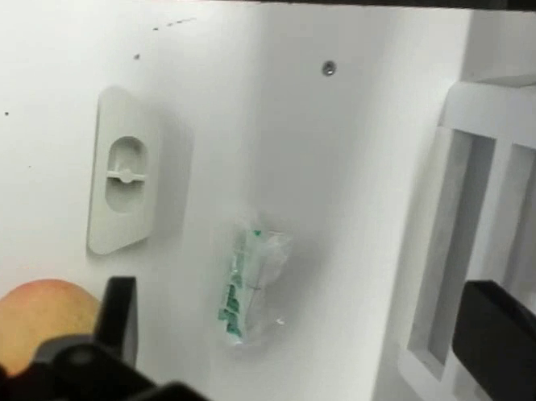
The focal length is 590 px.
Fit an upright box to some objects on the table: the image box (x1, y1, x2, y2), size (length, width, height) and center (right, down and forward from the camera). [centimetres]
- white plastic handle: [88, 87, 161, 254]; [8.7, 3.5, 1.6]; [-8.0, -1.5, 32.5] cm

